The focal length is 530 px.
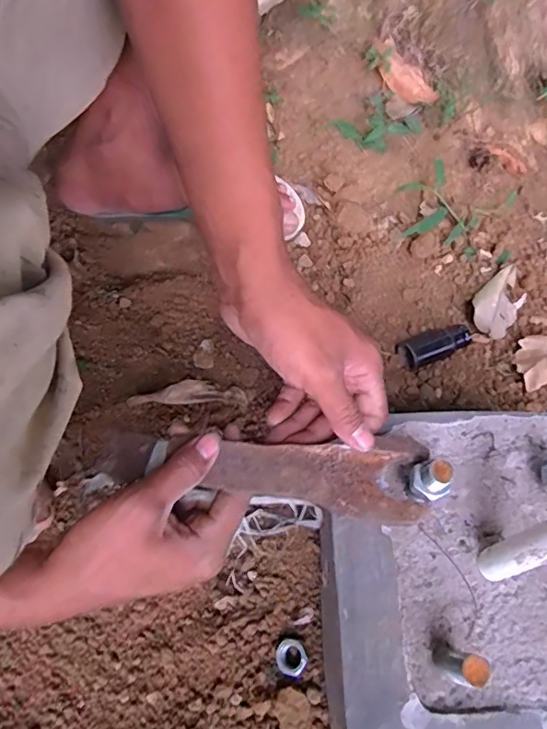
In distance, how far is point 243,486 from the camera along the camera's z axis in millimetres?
339

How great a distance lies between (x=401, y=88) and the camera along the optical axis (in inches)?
27.14

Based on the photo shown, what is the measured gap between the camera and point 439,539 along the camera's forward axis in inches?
13.77

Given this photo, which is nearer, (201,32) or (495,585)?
(201,32)

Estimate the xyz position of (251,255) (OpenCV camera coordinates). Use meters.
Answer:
(-0.013, -0.064, 0.310)

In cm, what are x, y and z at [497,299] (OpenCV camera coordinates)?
(24.8, -7.2, 58.5)

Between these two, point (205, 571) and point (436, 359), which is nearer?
point (205, 571)

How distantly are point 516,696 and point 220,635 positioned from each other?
211mm

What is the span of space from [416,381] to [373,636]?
0.28 m

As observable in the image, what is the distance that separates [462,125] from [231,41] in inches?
19.59

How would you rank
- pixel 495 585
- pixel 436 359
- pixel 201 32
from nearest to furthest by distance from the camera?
pixel 201 32
pixel 495 585
pixel 436 359

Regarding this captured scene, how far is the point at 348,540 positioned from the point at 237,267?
0.19m

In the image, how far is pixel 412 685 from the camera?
0.31 metres

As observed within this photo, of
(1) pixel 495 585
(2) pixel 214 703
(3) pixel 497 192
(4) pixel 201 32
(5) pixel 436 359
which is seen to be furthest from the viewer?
(3) pixel 497 192

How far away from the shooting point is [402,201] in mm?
639

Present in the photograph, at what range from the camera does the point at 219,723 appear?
393 mm

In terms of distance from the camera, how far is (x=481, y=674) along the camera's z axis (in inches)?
10.64

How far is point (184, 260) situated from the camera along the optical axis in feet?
1.90

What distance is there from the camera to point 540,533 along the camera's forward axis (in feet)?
0.92

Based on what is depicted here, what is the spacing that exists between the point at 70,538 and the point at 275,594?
19.4 cm

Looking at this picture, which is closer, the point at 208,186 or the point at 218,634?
the point at 208,186

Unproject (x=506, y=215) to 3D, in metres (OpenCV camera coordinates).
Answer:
(0.285, -0.182, 0.648)

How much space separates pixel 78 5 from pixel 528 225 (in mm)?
534
